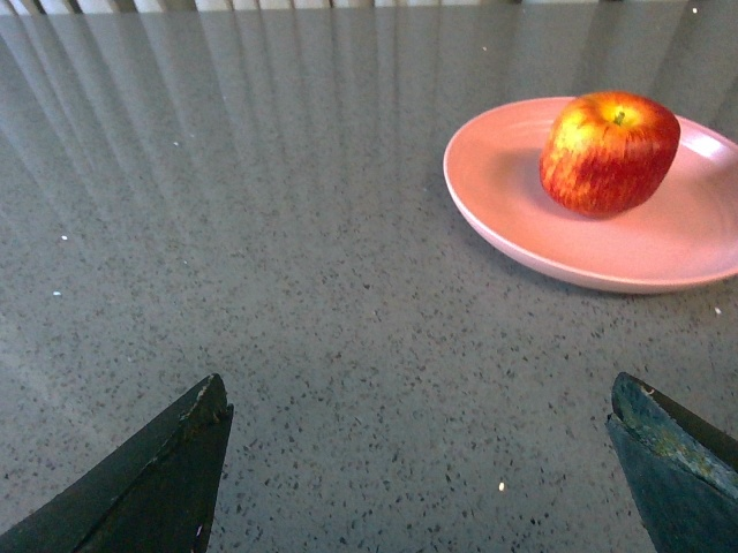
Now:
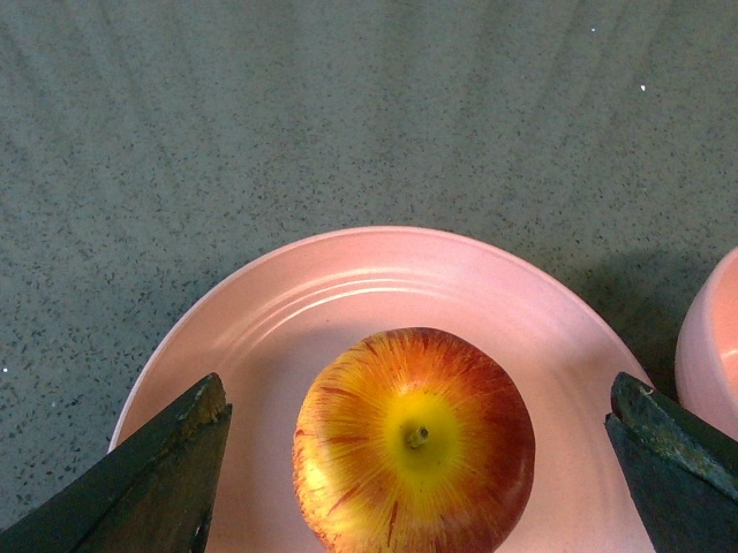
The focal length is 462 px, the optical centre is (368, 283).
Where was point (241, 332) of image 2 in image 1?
[505, 133]
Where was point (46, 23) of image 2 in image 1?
[373, 23]
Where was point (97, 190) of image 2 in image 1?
[412, 89]
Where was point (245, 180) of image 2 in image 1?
[497, 90]
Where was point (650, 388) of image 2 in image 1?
on the gripper
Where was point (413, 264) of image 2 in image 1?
hidden
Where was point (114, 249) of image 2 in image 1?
[425, 110]
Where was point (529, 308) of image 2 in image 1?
[683, 139]
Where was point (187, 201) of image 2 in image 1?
[463, 96]
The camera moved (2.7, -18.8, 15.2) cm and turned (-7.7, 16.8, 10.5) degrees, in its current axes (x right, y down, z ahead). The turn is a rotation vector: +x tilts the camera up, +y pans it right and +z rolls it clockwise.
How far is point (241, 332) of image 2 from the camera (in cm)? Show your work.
In image 1: (505, 133)
Lens distortion: small
Corrected for the turn = (505, 133) rotated by (7.7, -16.8, -10.5) degrees = (334, 56)
Disparity in y = 56 − 332 = -276 px
Pixels from centre = 56 − 283 = -227 px
Depth = (focal length × move down − pixels from centre × move ahead) / disparity = (462 × (-18.8) − (-227) × 15.2) / (-276) = (-8685.6 − (-3450.4)) / (-276) = -5235.2 / (-276) = 19.0 cm
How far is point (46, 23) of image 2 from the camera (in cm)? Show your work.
In image 1: (373, 23)
Lens distortion: small
Corrected for the turn = (373, 23) rotated by (7.7, -16.8, -10.5) degrees = (165, -68)
Disparity in x = 165 − 46 = 119 px
Pixels from centre = 165 − 368 = -203 px
Depth = (focal length × move right − pixels from centre × move ahead) / disparity = (462 × 2.7 − (-203) × 15.2) / 119 = (1247.4 − (-3085.6)) / 119 = 4333 / 119 = 36.4 cm
